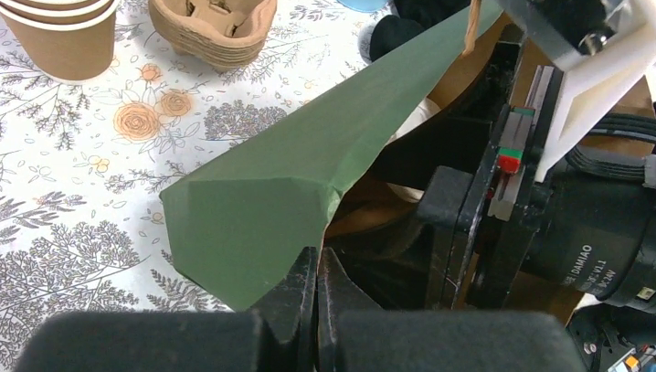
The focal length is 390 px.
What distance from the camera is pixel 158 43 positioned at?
1.310 feet

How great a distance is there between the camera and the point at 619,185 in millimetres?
140

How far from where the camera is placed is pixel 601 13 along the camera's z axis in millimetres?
95

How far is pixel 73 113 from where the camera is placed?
34.4cm

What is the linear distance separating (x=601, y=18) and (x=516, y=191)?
0.051 meters

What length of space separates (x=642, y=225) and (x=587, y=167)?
26 millimetres

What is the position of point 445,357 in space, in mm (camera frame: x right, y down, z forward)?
(9, 14, 31)

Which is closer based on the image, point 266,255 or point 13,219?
point 266,255

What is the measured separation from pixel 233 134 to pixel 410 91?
0.275m

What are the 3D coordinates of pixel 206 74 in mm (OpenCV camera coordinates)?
(-126, -115, 408)

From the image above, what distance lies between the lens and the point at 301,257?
12.7 centimetres

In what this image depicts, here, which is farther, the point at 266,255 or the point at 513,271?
the point at 266,255

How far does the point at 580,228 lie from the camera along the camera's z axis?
0.456ft

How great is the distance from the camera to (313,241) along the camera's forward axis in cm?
14.1

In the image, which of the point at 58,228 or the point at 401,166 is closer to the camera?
the point at 401,166

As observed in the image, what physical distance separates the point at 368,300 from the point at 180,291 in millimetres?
278

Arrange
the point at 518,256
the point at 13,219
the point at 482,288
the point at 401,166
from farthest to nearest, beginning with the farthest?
1. the point at 13,219
2. the point at 401,166
3. the point at 482,288
4. the point at 518,256

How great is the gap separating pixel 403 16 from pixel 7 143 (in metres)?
0.470

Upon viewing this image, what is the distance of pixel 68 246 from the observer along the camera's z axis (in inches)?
12.10

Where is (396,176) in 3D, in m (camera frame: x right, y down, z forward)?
(0.041, -0.005, 0.235)

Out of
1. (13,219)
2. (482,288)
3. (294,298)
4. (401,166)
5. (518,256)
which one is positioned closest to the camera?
(294,298)

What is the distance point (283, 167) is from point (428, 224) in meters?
0.061

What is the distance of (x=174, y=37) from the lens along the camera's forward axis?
0.350m
